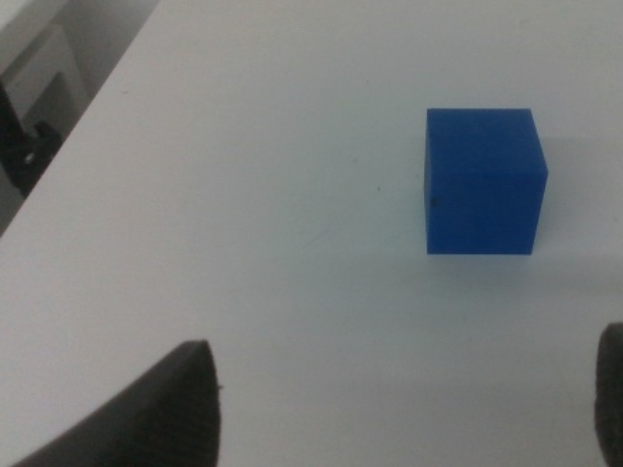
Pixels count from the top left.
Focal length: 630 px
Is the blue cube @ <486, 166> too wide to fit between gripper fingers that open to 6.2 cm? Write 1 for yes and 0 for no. 0
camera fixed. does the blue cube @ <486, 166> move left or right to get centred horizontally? left
